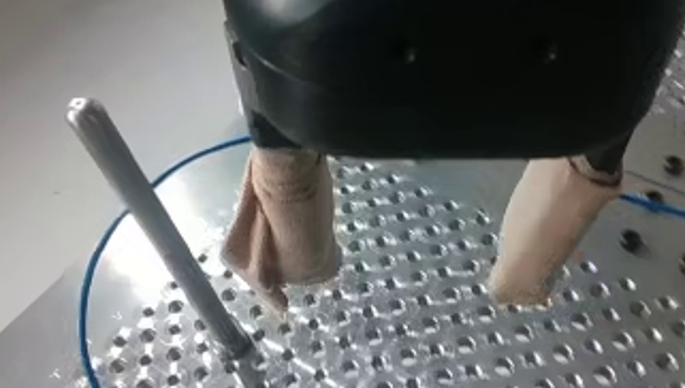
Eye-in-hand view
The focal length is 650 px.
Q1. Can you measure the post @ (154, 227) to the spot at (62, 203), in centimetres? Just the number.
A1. 19.3

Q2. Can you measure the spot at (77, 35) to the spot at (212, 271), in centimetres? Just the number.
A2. 30.5

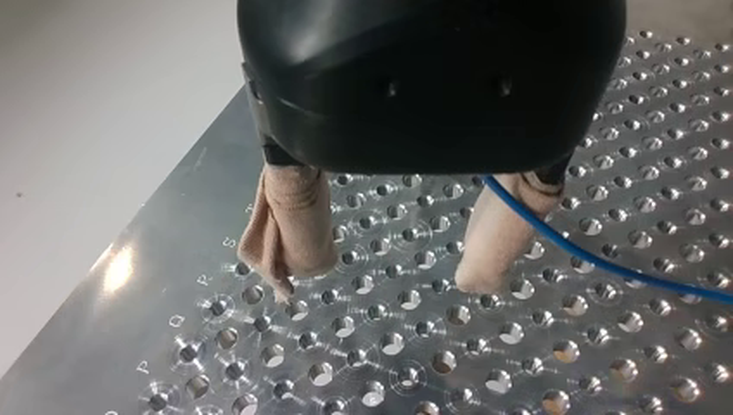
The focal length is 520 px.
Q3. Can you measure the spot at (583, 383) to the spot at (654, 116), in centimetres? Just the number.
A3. 15.3

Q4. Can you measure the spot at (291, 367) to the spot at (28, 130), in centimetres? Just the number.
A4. 20.9

